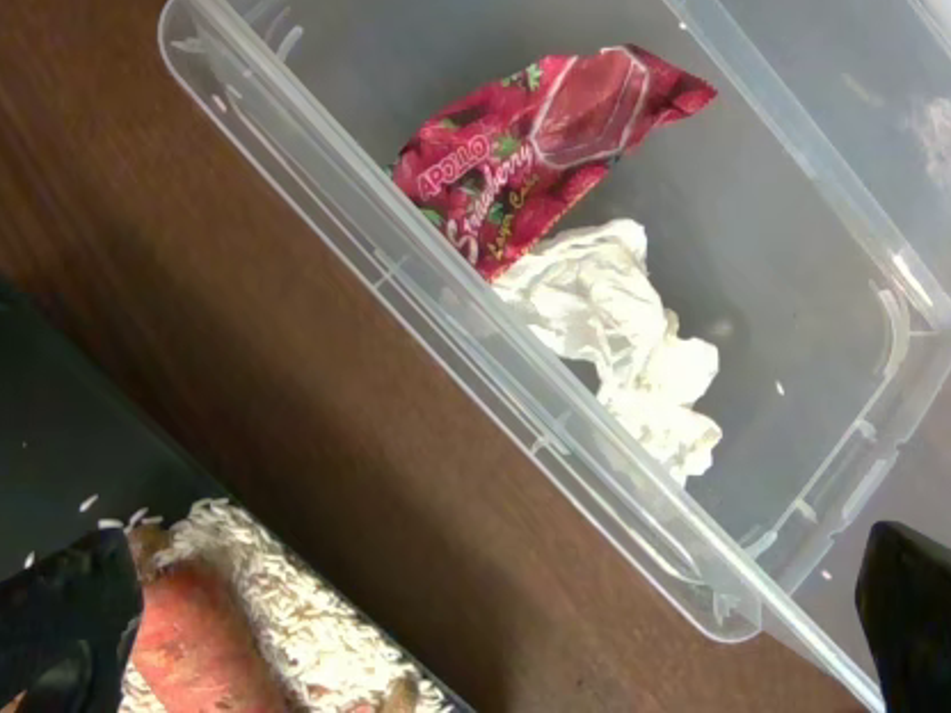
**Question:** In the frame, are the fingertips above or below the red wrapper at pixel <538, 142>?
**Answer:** below

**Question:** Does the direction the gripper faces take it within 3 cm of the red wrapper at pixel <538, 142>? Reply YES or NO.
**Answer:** YES

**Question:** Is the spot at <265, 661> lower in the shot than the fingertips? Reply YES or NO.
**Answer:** YES

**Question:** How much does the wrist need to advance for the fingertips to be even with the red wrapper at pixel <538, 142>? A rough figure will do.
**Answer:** 21 cm

